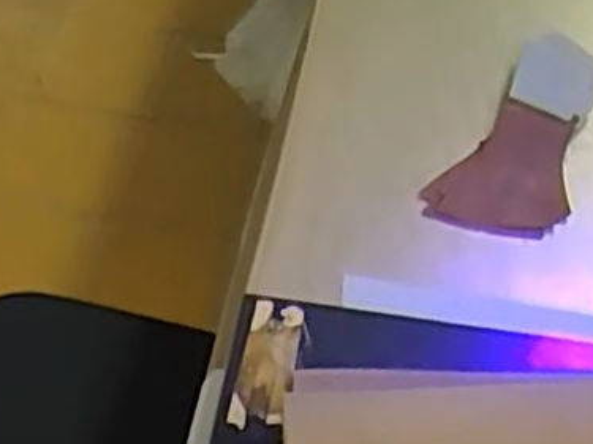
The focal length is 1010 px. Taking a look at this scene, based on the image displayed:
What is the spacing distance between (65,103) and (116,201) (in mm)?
263

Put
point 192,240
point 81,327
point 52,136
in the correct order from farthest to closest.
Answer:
point 52,136 → point 192,240 → point 81,327

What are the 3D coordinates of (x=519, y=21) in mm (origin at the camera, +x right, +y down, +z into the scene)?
(173, -156, 771)

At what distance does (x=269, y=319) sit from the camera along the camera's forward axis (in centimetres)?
61.8

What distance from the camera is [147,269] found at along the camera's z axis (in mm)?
1541

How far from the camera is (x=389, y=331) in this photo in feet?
2.017

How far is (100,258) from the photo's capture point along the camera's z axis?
5.079ft

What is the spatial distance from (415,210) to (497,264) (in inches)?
2.65

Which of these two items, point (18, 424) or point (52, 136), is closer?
point (18, 424)

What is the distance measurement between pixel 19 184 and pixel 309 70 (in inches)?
38.19

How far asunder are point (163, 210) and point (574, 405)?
110.2cm

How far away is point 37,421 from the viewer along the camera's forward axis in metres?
0.958

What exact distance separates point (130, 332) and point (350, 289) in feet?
1.160

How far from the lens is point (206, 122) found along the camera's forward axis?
1.611 meters

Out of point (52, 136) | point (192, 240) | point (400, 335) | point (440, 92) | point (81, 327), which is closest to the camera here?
point (400, 335)

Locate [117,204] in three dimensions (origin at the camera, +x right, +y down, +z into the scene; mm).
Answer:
(-275, -27, 1561)

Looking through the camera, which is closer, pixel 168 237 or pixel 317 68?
pixel 317 68

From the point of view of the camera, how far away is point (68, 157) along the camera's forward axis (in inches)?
64.70

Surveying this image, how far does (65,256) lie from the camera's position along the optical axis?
155.3cm

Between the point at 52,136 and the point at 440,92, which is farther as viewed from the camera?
the point at 52,136

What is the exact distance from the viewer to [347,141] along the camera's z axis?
2.376 ft

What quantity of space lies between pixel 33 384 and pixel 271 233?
38.7 centimetres

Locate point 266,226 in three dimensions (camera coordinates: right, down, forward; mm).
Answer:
(-20, 3, 678)
